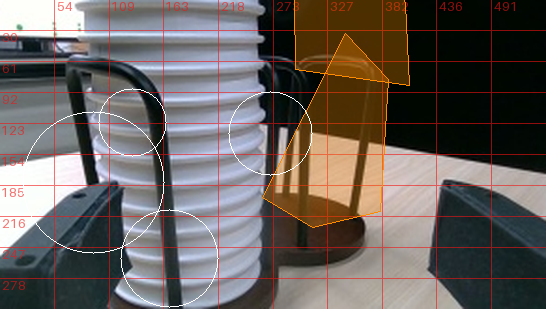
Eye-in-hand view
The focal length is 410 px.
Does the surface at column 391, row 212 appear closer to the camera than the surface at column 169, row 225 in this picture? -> Nope
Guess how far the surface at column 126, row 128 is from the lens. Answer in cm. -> ~17.1 centimeters
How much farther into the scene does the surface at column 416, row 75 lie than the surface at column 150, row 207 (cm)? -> ~105.5 centimeters
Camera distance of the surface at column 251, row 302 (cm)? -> ~20.5 centimeters
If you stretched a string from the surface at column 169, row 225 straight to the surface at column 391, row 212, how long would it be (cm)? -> ~24.2 centimeters
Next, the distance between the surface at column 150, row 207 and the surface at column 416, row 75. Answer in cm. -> ~118.0 centimeters
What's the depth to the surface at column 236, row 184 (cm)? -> ~19.3 centimeters
